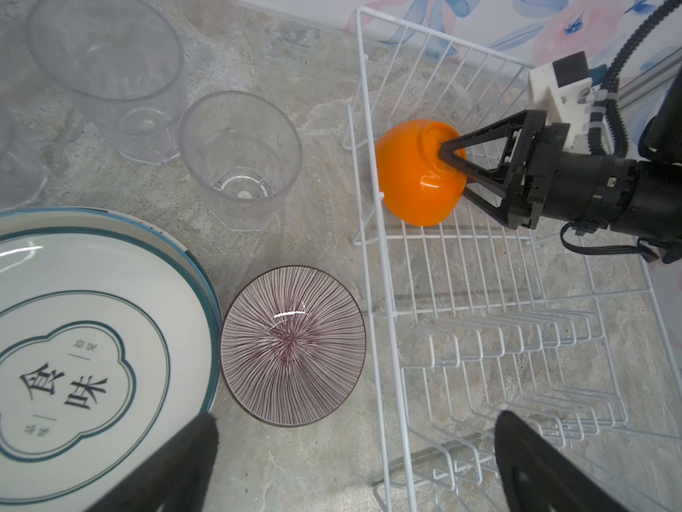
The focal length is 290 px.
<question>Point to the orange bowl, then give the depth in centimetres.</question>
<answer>(x=414, y=178), 28.2 centimeters</answer>
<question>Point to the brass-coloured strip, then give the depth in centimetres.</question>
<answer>The camera can't see the brass-coloured strip from here.</answer>
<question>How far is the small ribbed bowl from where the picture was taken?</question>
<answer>26.8 centimeters.</answer>
